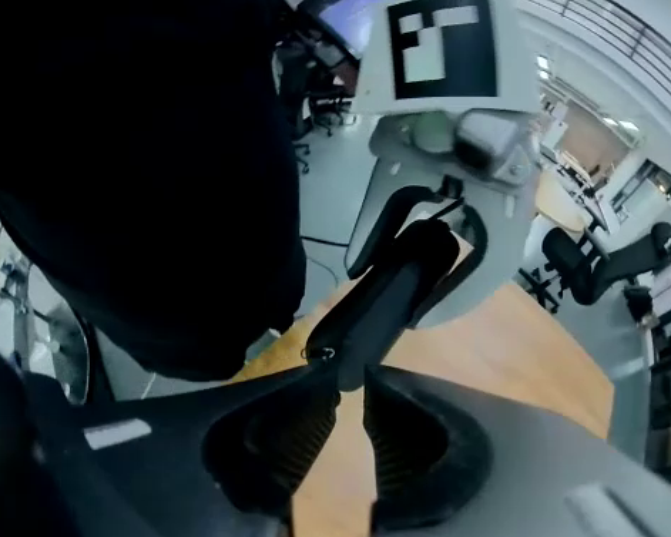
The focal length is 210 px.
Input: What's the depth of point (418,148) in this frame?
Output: Roughly 0.109 metres.
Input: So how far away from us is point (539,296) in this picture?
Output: Roughly 1.263 metres.
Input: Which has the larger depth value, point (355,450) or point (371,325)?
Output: Point (355,450).
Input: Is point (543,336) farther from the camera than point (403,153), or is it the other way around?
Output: Point (543,336).
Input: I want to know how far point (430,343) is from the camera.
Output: Roughly 0.431 metres.
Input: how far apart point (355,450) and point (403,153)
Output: Roughly 0.436 metres.
